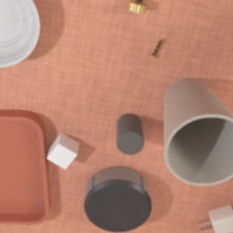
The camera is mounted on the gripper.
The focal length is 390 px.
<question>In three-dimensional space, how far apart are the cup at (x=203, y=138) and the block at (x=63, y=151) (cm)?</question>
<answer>15.9</answer>
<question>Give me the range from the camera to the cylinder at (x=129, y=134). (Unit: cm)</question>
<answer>42.4</answer>
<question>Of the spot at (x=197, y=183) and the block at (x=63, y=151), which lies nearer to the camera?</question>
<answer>spot at (x=197, y=183)</answer>
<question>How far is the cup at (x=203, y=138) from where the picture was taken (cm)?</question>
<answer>42.7</answer>
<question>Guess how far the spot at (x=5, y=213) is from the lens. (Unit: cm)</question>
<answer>53.0</answer>
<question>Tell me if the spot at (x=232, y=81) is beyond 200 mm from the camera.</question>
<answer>Yes.</answer>
